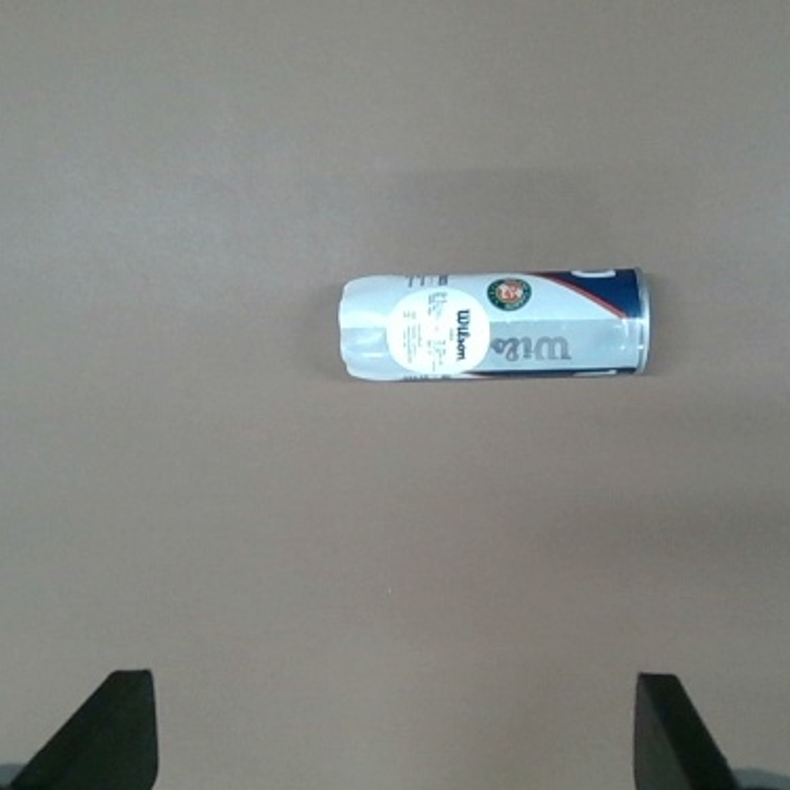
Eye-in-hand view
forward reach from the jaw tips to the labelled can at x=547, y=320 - 15.5 inches
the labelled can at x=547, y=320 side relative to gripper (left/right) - right
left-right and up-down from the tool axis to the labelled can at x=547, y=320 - right 3.0 inches, then up 3.5 inches
